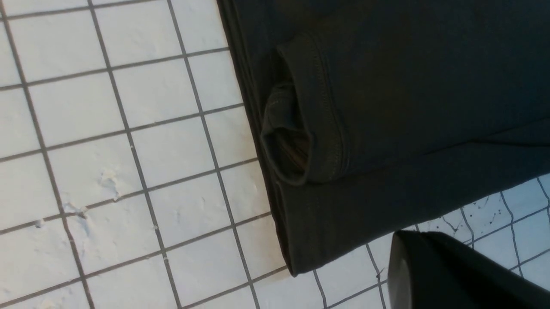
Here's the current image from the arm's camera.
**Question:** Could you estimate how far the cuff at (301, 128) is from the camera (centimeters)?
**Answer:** 24.5 cm

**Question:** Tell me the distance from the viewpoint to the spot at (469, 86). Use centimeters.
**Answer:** 26.3 cm

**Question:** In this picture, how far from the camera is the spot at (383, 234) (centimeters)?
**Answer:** 27.3 cm

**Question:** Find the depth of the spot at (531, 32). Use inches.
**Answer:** 11.3 in

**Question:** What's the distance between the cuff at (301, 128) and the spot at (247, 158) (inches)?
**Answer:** 1.9 in

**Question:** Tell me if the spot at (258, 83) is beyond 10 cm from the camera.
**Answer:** Yes

